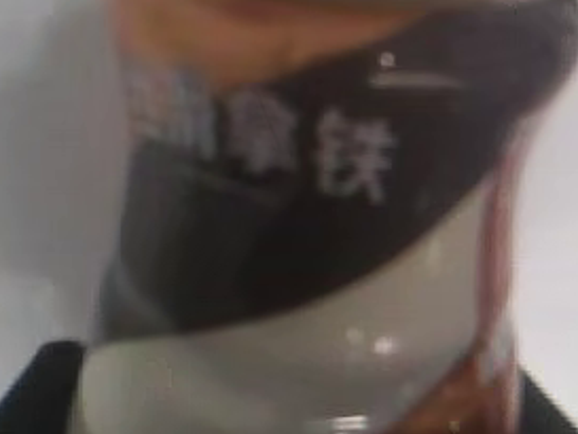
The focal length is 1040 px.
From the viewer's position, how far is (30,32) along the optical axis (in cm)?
12.4

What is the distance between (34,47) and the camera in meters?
0.126

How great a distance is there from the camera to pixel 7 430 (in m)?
0.098

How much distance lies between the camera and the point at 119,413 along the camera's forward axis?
0.091 metres

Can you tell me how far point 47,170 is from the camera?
0.135 m

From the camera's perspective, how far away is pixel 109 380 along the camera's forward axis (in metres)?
0.094

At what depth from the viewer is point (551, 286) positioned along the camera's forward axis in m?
0.161

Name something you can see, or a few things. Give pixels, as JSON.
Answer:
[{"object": "coffee", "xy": [320, 310]}]

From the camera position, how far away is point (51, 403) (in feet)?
0.340
